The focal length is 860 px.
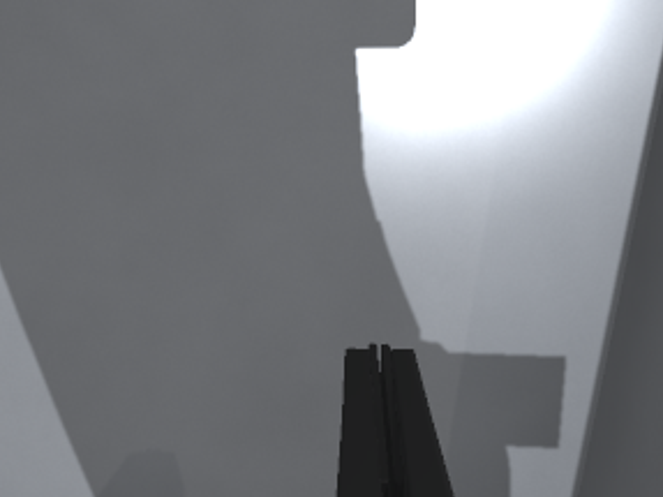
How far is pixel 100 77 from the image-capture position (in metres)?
0.203

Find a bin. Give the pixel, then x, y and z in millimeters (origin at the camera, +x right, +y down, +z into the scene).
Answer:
(197, 114), at (-32, -32, 204)

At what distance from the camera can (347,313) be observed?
218 mm

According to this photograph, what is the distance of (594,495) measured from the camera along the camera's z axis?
0.713ft

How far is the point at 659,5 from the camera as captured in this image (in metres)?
0.190

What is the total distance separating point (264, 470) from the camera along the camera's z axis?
23.4 cm

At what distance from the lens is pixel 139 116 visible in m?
0.205

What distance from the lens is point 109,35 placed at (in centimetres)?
20.0
